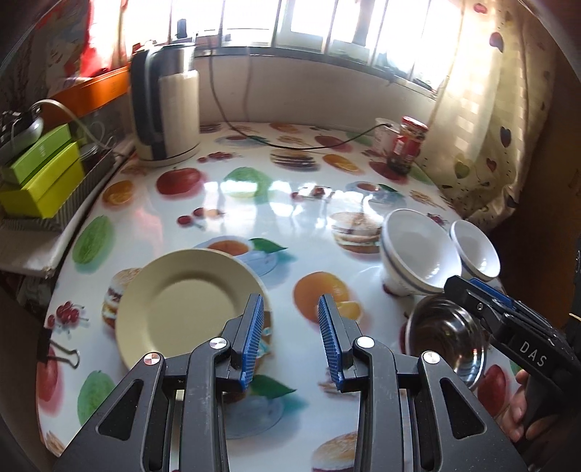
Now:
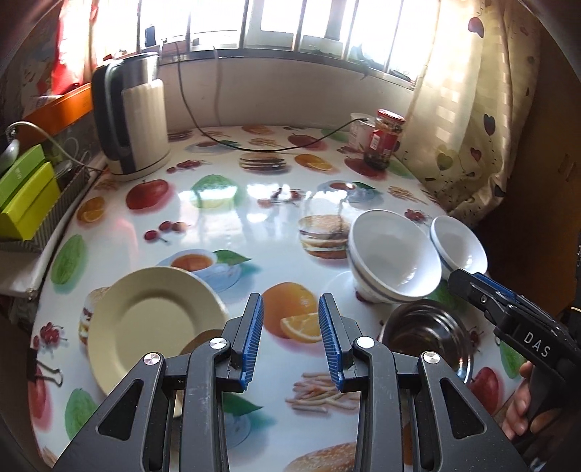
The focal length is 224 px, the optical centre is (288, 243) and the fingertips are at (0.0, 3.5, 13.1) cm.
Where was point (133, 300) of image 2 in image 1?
[169, 281]
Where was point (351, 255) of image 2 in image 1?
[385, 248]
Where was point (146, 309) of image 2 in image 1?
[183, 290]
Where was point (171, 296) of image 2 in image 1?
[210, 278]
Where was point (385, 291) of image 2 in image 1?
[417, 282]
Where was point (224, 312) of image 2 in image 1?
[267, 295]
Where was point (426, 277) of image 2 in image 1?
[448, 273]
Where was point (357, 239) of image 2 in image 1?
[390, 233]
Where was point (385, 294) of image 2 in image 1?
[417, 285]
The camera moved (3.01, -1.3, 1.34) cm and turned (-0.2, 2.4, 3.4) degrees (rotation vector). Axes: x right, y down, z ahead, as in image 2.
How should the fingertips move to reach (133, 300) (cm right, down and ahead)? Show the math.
In image 1: (169, 281)
Lens distortion: too large to triangulate
Estimated depth ≈ 17.8 cm
Right of the camera ≈ -15.4 cm
Down from the camera ≈ 5.7 cm
From the fingertips = (right, down, depth) - fingertips = (-15.4, 5.7, 17.8) - (0.0, 3.5, 13.1) = (-15.4, 2.2, 4.7) cm
Would closing now pinch that exact spot? no
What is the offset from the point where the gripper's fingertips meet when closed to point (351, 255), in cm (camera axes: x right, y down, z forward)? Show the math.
In image 1: (385, 248)
Lens distortion: too large to triangulate
Estimated depth ≈ 19.9 cm
Right of the camera = (x - centre x) × depth / focal length = (351 - 288) × 19.9 / 224 = 5.6 cm
Down from the camera = (y - centre y) × depth / focal length = (255 - 243) × 19.9 / 224 = 1.1 cm
From the fingertips = (right, down, depth) - fingertips = (5.6, 1.1, 19.9) - (0.0, 3.5, 13.1) = (5.6, -2.4, 6.8) cm
Would closing now pinch that exact spot? no
